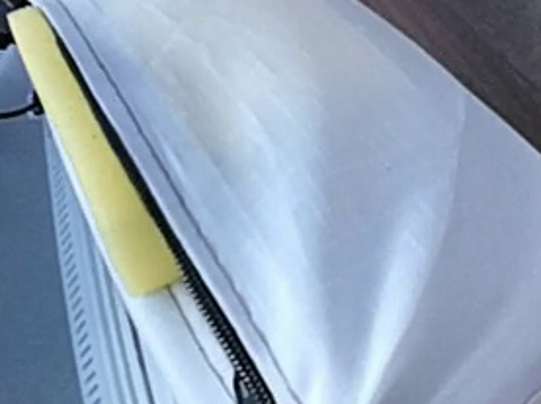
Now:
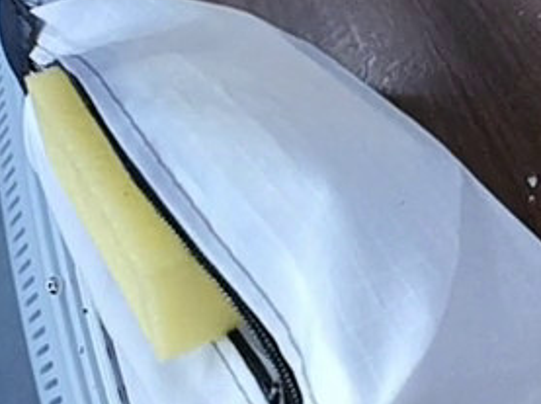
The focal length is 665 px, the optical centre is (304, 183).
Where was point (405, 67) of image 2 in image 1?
hidden
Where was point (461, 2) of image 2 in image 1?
hidden
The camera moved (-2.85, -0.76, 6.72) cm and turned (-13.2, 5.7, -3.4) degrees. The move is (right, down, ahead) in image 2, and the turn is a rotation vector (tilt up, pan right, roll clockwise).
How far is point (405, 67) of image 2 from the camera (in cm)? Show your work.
Match in image 1: hidden, so can't triangulate
Estimated depth ≈ 23.7 cm
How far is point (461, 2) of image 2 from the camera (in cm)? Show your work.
Match in image 1: hidden, so can't triangulate
Estimated depth ≈ 22.5 cm
